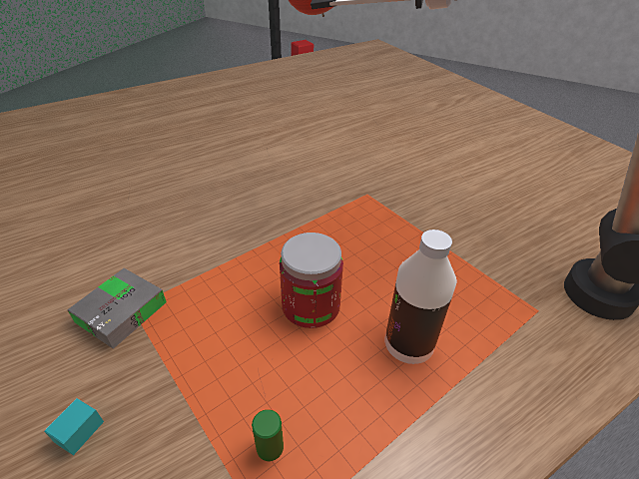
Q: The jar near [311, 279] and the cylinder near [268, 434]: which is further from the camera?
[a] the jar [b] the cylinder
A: a
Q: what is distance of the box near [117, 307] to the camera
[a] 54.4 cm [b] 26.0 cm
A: a
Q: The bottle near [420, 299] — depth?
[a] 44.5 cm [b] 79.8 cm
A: a
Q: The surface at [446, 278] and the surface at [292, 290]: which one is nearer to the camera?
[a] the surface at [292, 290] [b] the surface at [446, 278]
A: b
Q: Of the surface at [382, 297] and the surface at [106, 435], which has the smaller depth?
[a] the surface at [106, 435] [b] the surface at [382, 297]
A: a
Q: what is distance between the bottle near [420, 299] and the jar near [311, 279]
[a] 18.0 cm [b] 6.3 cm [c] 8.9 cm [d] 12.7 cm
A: d
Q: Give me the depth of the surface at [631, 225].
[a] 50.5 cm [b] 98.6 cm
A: a
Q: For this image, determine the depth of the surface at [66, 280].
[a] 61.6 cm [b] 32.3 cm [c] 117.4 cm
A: a
